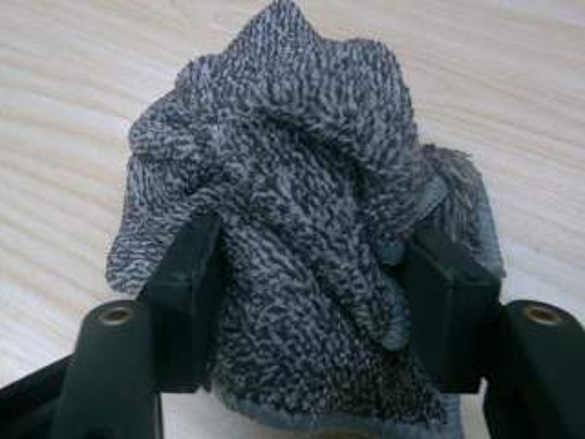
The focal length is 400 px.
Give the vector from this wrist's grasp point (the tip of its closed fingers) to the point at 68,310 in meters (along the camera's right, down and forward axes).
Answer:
(-0.078, 0.024, 0.017)

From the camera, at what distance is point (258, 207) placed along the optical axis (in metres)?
0.08

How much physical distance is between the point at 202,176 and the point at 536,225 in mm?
109

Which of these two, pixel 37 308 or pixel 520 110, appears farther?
pixel 520 110

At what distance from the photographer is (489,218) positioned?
12.3 centimetres

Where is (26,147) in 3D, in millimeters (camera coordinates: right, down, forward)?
(-110, -30, 157)

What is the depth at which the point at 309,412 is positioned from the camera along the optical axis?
7.9 centimetres

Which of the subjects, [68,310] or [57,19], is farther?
[57,19]

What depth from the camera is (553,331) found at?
62 millimetres

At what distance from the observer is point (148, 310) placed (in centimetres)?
6.6

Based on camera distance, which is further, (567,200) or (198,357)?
(567,200)

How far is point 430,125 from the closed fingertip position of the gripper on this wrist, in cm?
7.4

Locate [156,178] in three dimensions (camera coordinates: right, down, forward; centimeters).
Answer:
(-3.4, -1.0, 9.7)

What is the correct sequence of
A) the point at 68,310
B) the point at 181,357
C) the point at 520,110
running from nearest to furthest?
the point at 181,357, the point at 68,310, the point at 520,110

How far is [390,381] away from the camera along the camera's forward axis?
0.291ft

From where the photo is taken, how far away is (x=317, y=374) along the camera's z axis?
3.15 inches

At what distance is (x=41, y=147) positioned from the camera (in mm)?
157

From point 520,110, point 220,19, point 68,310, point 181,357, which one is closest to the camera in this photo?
point 181,357

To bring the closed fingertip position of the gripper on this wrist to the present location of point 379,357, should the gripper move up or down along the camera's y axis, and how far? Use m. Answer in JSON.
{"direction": "down", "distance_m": 0.023}

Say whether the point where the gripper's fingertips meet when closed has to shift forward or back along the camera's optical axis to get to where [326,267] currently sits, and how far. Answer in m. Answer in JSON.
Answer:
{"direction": "back", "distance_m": 0.030}

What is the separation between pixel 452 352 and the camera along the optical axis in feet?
0.23

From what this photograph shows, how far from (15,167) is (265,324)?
0.444ft

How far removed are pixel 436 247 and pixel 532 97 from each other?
0.353 ft

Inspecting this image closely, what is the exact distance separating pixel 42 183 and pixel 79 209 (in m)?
0.02

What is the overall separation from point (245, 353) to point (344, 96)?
0.06 meters

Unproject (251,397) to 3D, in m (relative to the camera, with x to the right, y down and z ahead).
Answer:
(-0.008, 0.036, 0.080)
